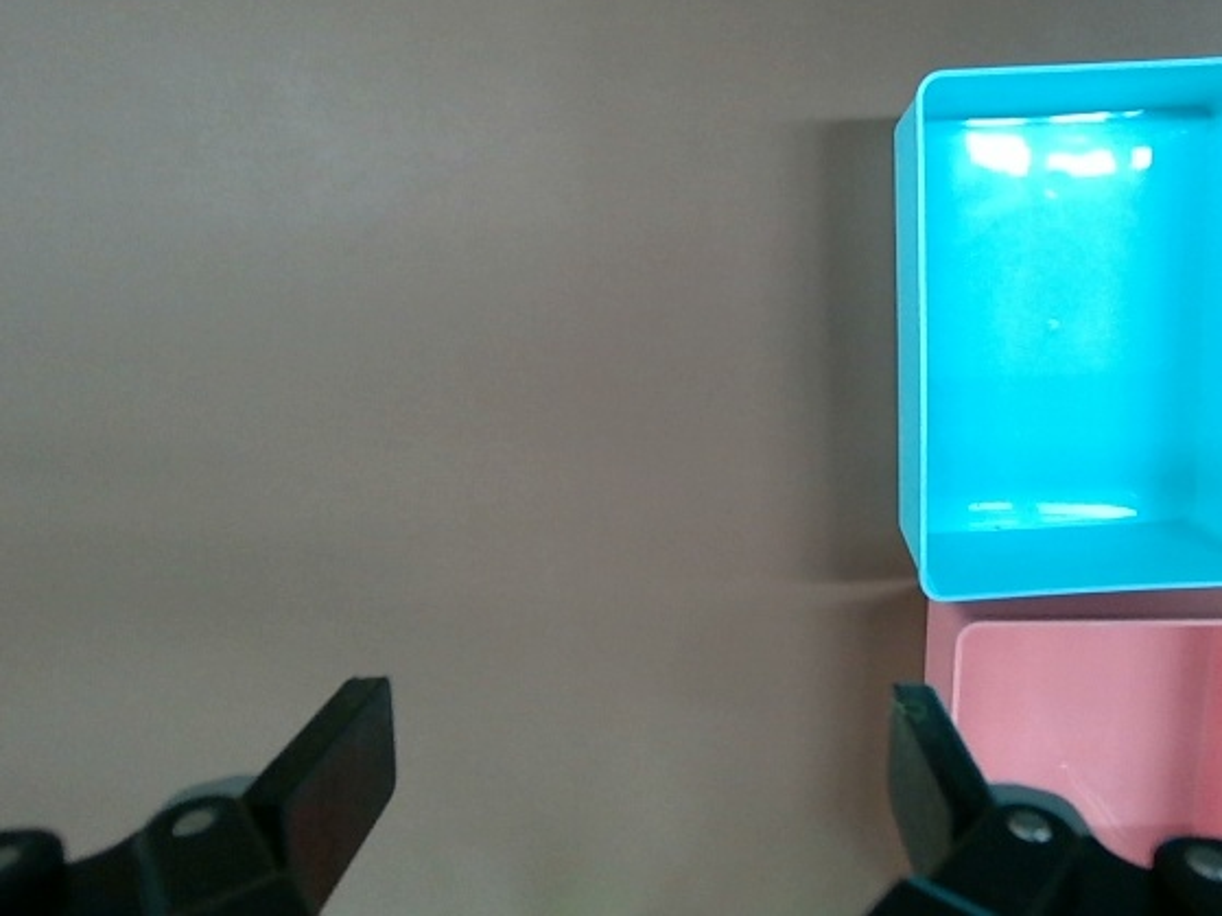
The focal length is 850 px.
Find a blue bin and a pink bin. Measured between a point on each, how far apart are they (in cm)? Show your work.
Blue bin: pixel (1109, 221), depth ≈ 58.6 cm
Pink bin: pixel (1164, 709), depth ≈ 64.4 cm
Offset across the image ≈ 36.9 cm
Depth offset = 64.4 − 58.6 = 5.8 cm
Distance = √(offset across the image² + depth offset²) = √(36.9² + 5.8²) = 37.4 cm
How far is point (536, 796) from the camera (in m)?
0.657
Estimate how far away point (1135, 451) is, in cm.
61.3
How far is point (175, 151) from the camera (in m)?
0.577
